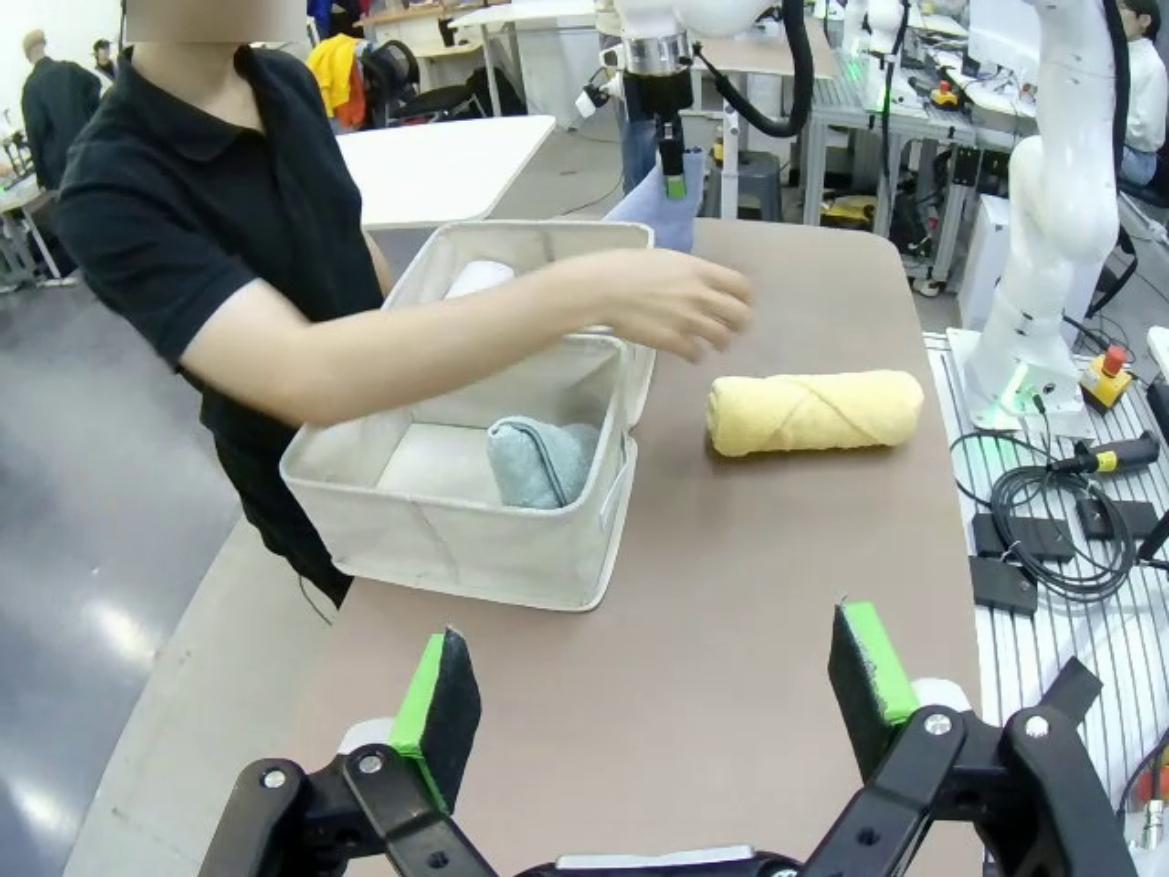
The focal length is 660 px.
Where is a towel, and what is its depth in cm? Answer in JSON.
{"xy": [541, 461], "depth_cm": 48.9}
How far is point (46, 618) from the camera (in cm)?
162.0
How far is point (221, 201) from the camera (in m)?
0.50
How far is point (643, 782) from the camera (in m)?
0.47
